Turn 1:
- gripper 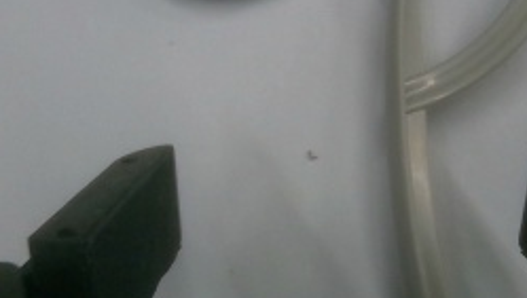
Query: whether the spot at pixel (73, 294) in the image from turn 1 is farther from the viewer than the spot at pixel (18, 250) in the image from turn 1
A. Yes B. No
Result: B
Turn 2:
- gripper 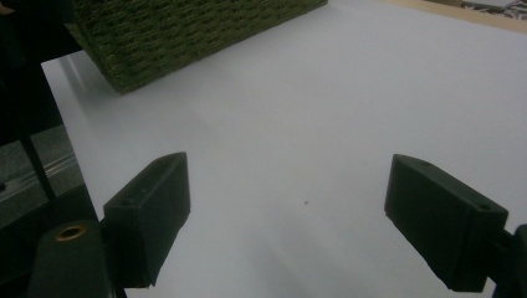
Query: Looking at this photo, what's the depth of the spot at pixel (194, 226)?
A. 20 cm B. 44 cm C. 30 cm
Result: A
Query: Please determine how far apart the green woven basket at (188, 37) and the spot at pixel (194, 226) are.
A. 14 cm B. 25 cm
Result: B
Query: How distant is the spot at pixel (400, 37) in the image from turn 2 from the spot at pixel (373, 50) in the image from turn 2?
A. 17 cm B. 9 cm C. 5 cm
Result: C
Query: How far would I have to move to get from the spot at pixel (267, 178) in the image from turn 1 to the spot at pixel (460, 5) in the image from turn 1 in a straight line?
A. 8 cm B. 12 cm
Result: A
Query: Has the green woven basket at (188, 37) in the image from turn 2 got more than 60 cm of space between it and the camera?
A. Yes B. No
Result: B
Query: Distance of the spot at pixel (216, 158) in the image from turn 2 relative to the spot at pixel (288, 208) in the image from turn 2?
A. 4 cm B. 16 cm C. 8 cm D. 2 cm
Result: C
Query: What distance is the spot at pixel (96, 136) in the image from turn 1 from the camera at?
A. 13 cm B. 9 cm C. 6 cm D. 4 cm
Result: A
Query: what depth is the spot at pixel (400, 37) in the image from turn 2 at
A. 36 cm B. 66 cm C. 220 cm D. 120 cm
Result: A
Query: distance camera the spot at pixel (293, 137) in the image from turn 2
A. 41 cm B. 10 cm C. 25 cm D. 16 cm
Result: C
